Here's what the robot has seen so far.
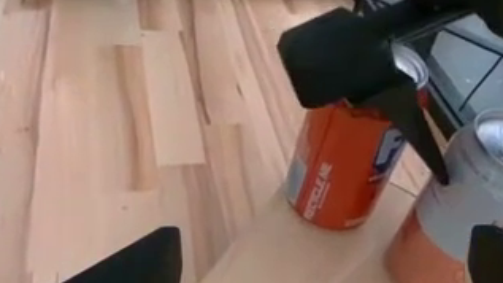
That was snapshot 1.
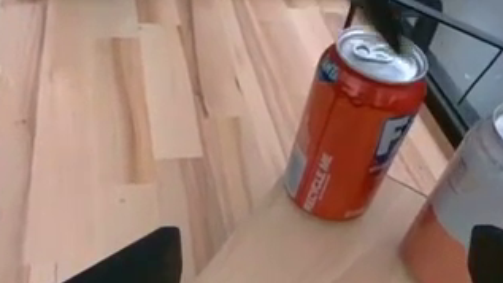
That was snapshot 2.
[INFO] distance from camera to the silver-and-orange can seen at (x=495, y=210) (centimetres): 25.9
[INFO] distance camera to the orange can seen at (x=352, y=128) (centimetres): 29.4
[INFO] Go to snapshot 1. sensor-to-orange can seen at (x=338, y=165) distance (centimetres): 31.1
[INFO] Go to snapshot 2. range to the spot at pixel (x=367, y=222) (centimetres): 36.4
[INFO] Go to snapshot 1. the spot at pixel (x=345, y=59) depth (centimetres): 23.0
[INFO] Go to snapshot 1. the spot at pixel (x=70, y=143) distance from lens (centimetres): 44.0
